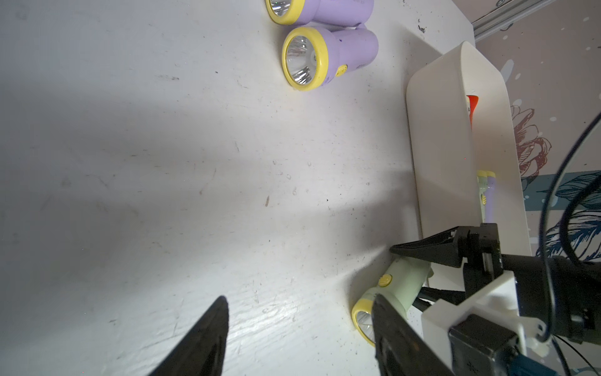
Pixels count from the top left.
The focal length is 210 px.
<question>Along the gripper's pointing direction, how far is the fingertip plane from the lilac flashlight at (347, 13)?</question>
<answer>20.0 centimetres.</answer>
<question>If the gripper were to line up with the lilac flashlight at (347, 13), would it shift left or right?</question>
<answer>Right.</answer>
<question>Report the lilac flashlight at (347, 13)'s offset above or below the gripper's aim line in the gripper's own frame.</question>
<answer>13.5 centimetres up.</answer>
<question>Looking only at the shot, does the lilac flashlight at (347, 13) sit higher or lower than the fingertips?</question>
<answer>Higher.</answer>
